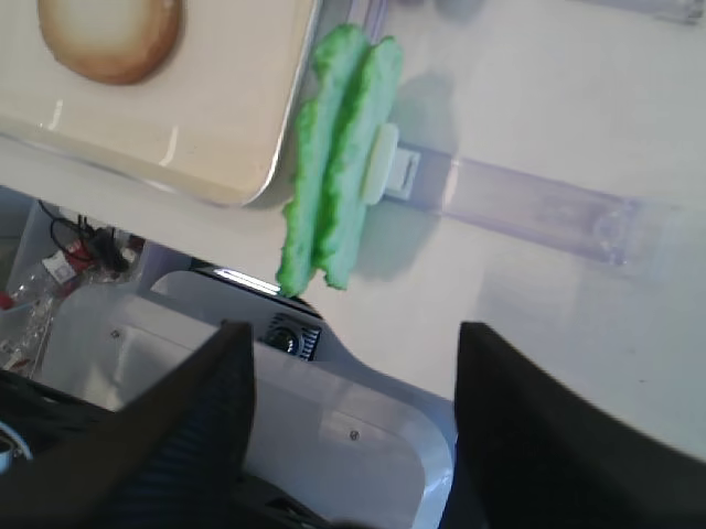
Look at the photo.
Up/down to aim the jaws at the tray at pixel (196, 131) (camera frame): up
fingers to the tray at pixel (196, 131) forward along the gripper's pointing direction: 9.2 in
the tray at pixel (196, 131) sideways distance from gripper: 3.8 in to the left
